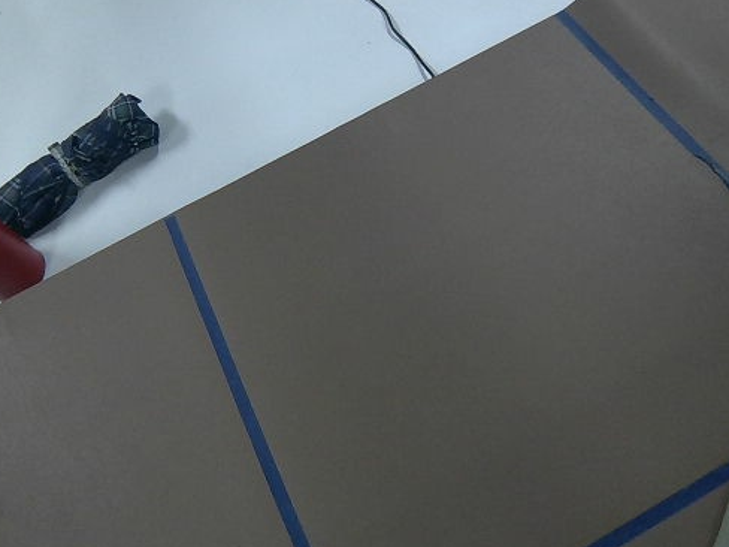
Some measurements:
I'd like the distance from the camera to the surface at (x=8, y=171). [centimeters]
Answer: 82.3 cm
The surface at (x=302, y=371) nearer to the lens than the surface at (x=156, y=242)?
Answer: Yep
does the surface at (x=383, y=190) sit further than 40 cm away from the lens
Answer: Yep
